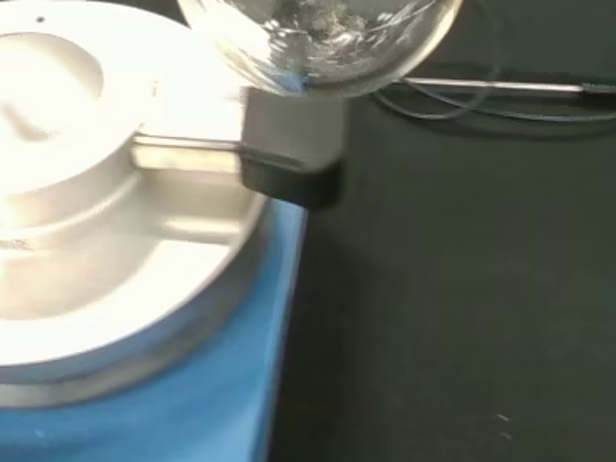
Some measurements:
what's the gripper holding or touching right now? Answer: no gripper fingers are visible, so i can't tell if it's holding anything.
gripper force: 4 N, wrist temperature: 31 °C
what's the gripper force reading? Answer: the gripper force is 4 N.
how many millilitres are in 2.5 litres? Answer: 2500 millilitres
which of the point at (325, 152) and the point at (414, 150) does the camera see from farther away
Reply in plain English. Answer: The point at (414, 150), I'd say.
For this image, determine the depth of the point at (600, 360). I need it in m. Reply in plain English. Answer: I'd say 0.363 meters.
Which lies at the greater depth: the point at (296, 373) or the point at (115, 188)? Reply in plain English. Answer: That's the point at (296, 373).
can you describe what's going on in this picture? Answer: a round, shiny metal vessel with a black handle-like block sits on a blue base at the left. the rounded bottom of a clear glass piece shows at the top, and a thin metal rod and a looped grey wire lie on the dark surface behind it.
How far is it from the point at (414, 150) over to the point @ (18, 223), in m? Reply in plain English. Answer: ~0.201 meters
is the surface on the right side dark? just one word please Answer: yes
